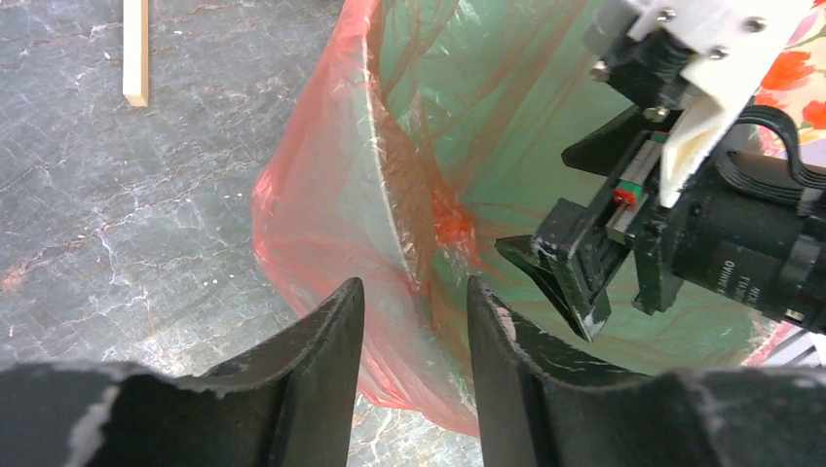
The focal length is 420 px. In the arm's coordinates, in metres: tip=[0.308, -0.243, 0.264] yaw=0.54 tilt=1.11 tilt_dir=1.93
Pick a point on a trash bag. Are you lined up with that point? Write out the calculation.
Trash bag: at (414, 172)
Where the gripper would land if it went straight down: (414, 287)
Error right in the image: about 0.000 m
Error up in the image: about 0.042 m
Image right, in the arm's axes = (cos(yaw), sin(yaw)) = (cos(0.54), sin(0.54)) = (0.858, 0.514)
Image up, in the arm's axes = (-sin(yaw), cos(yaw)) = (-0.514, 0.858)
Move = error right * image right + error up * image up = 0.000 * (0.858, 0.514) + 0.042 * (-0.514, 0.858) = (-0.022, 0.036) m
Target = tip + move = (0.308, -0.243) + (-0.022, 0.036) = (0.286, -0.207) m
Length of the move = sqrt((-0.022)^2 + 0.036^2) = 0.042 m
Lined up (within 0.02 m)? 0.042 >= 0.02, so no
